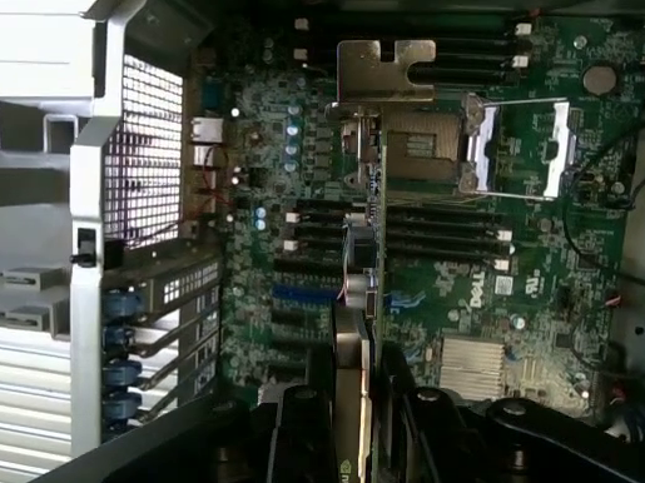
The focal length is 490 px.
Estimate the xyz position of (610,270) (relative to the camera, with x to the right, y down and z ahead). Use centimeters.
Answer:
(19.7, 2.0, 33.6)

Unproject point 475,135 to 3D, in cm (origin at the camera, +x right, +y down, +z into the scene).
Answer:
(10.4, -7.2, 33.5)

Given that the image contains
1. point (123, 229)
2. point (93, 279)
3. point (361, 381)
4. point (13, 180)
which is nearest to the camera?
point (361, 381)

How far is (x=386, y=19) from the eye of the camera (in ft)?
1.12

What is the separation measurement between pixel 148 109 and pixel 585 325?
12.76 inches

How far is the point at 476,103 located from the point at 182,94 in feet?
0.66

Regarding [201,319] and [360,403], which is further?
[201,319]

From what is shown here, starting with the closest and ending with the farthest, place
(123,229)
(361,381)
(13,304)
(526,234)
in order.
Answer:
1. (361,381)
2. (123,229)
3. (526,234)
4. (13,304)

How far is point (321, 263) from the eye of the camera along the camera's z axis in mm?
371

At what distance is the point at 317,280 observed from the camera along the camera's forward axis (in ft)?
1.23

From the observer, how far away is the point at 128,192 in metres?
0.28

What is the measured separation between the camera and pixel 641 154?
0.33 meters

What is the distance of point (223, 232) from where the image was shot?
38.3cm

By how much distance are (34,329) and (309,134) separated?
0.29 m

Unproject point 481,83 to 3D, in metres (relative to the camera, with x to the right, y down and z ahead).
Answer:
(0.108, -0.108, 0.334)

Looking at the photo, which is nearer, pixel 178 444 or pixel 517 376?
pixel 178 444

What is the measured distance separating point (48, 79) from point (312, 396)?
42.1cm

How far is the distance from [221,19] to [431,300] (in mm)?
261

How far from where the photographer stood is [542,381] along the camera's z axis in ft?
1.16

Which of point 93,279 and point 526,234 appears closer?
point 93,279

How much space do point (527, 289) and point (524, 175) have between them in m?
0.08

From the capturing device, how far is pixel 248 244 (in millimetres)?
382

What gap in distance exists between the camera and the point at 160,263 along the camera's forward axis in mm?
314
